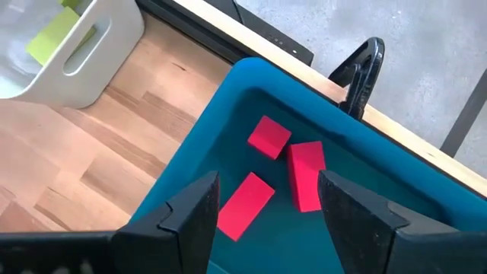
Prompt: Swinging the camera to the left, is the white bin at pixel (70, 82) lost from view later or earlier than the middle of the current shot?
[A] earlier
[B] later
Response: [B] later

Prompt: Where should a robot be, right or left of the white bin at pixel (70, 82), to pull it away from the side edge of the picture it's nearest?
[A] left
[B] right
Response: [B] right

